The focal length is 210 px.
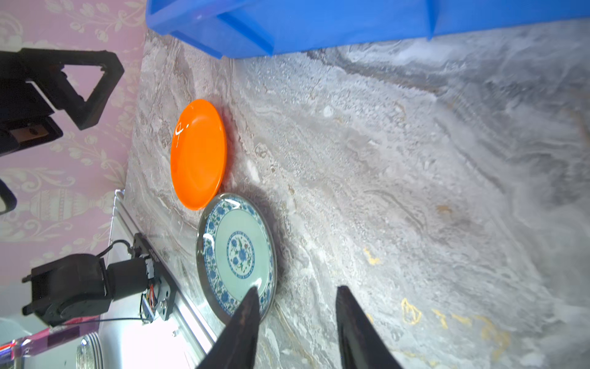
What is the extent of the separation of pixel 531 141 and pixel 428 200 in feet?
0.20

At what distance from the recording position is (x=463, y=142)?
0.448 ft

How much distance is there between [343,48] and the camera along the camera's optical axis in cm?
18.9

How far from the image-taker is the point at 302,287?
0.21 metres

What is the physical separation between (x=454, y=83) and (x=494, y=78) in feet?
0.07

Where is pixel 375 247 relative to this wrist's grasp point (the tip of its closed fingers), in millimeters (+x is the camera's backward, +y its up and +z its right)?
(-73, -1, 65)

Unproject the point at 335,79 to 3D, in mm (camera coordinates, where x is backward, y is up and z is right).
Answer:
(-192, 87, 36)

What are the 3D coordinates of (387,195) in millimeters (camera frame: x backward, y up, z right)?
(-163, -12, 72)

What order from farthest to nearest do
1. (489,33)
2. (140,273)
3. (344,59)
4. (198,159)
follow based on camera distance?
(140,273) → (198,159) → (344,59) → (489,33)

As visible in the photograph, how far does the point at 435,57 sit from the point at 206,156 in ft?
0.94

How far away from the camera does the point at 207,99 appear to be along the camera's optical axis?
32.0 centimetres

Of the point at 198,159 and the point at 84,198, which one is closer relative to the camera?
the point at 198,159

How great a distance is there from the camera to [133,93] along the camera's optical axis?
1.833ft

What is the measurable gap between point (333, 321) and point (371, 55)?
22.0 centimetres

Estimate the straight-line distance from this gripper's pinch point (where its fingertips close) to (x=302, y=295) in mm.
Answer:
128

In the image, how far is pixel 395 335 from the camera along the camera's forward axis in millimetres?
158

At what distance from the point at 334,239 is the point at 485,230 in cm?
10.5

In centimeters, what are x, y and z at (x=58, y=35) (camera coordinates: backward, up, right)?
(-43.7, 28.4, -50.3)

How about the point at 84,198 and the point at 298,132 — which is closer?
the point at 298,132

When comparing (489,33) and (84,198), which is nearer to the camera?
(489,33)

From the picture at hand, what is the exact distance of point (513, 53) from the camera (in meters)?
0.12

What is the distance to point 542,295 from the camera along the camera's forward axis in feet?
0.38

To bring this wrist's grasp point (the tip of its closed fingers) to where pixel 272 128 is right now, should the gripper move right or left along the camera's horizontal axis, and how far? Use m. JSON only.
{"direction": "left", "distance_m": 0.026}

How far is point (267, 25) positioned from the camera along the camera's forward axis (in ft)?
0.57

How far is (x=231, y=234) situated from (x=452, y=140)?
24.8 cm

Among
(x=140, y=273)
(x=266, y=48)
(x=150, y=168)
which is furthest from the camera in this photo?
(x=150, y=168)

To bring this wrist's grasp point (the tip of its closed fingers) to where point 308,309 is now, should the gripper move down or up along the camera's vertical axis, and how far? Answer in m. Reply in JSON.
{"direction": "down", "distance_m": 0.069}
